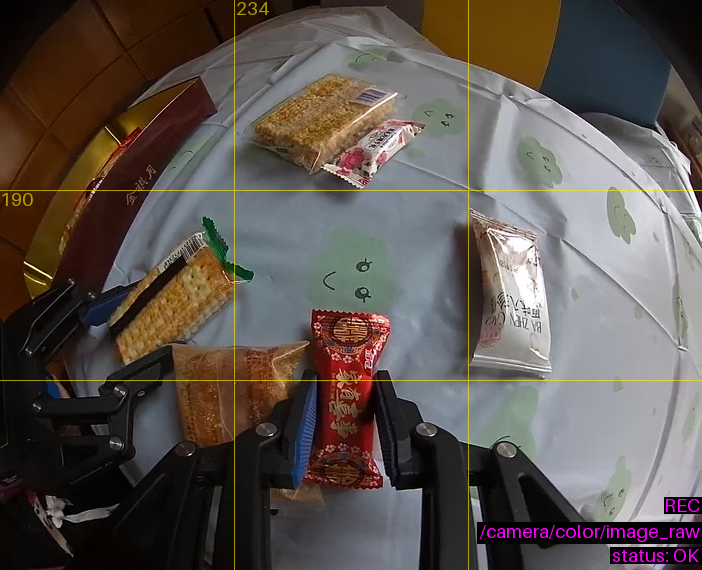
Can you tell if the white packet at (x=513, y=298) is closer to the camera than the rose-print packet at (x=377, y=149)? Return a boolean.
True
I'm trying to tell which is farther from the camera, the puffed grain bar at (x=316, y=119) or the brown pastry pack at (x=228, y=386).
The puffed grain bar.
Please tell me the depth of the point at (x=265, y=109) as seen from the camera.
Approx. 7.4 inches.
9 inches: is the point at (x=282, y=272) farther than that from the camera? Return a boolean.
False
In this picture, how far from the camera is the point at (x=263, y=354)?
Approx. 4.4 inches.
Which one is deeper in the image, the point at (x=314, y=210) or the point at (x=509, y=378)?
The point at (x=314, y=210).
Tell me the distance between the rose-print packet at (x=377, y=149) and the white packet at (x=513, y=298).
Approx. 4.6 inches.
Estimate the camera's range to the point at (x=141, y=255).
Approx. 6.5 inches.
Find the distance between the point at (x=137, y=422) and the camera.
Approx. 5.0 inches.
